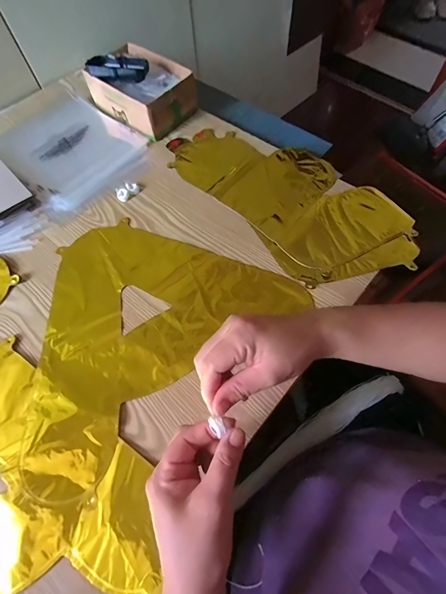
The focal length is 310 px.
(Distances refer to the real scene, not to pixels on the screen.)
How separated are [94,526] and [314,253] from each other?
0.43m

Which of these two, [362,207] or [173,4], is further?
[173,4]

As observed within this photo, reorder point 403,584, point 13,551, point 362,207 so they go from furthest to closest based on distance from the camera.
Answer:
point 362,207 > point 13,551 > point 403,584

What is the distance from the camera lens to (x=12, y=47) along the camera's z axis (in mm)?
660

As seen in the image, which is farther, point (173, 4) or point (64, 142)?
point (173, 4)

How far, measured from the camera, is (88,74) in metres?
0.61

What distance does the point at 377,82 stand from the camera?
206.3cm

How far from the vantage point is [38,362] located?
1.340ft

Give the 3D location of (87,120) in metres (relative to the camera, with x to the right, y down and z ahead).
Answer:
(-0.271, -0.354, 0.639)

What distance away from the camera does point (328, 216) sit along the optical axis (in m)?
0.49

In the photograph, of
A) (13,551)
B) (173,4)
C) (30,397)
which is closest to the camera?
(13,551)

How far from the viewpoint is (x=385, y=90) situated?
6.819 feet

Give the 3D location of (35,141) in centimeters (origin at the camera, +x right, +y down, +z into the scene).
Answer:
(-35.2, -29.3, 60.2)

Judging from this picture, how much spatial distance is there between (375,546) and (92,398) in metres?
0.32

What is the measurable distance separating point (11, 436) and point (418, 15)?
9.775 feet

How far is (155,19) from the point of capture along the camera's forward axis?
888mm

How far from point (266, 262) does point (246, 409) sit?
0.21m

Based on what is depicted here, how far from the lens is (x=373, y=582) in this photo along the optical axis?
209mm

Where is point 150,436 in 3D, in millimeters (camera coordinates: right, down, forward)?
(-84, 163, 359)

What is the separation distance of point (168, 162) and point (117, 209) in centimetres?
13.7

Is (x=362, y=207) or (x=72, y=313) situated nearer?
(x=72, y=313)

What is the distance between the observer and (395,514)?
225 mm

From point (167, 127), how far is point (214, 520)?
0.63m
